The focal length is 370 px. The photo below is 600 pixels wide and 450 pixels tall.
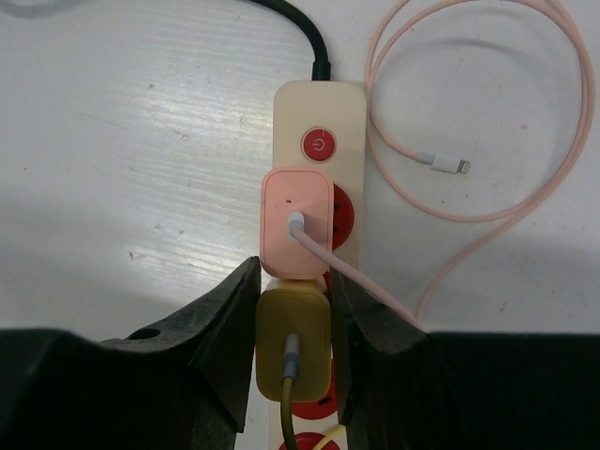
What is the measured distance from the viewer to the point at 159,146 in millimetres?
211

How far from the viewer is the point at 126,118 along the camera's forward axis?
21.0cm

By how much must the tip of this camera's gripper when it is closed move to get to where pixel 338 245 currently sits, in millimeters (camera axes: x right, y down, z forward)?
(21, -8, 35)

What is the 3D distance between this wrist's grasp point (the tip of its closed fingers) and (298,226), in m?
0.023

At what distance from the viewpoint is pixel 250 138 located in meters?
0.209

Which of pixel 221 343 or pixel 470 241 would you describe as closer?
pixel 221 343

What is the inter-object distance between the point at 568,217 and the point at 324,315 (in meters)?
0.166

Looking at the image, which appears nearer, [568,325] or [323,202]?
[323,202]

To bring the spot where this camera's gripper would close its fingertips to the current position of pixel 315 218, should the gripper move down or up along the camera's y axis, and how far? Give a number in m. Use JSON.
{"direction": "up", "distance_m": 0.020}

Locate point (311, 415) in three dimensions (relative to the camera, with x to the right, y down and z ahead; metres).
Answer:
(0.002, 0.101, 0.193)

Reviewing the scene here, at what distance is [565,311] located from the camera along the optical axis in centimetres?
21.3

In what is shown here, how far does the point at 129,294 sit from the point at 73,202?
0.064 m

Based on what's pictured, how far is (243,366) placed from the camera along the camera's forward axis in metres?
0.096

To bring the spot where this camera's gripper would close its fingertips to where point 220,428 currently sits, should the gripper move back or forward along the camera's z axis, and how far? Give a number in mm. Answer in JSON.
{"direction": "back", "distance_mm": 75}

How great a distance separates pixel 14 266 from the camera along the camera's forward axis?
22.2cm

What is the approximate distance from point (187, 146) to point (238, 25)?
0.073 metres

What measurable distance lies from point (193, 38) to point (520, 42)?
0.590 ft

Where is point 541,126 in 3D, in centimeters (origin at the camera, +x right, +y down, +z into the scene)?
(13.0, -5.4, 20.3)

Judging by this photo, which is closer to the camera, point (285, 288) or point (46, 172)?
point (285, 288)

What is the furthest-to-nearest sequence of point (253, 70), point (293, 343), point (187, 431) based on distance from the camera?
point (253, 70) → point (293, 343) → point (187, 431)

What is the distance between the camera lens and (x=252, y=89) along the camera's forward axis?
20.6 cm

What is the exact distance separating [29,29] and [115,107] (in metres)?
0.065

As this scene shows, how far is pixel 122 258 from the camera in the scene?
0.219 m

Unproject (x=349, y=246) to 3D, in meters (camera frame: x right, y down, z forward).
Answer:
(0.021, 0.011, 0.186)

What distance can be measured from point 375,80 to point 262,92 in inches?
2.50

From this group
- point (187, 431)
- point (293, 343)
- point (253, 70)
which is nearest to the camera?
point (187, 431)

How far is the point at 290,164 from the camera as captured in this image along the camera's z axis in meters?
0.181
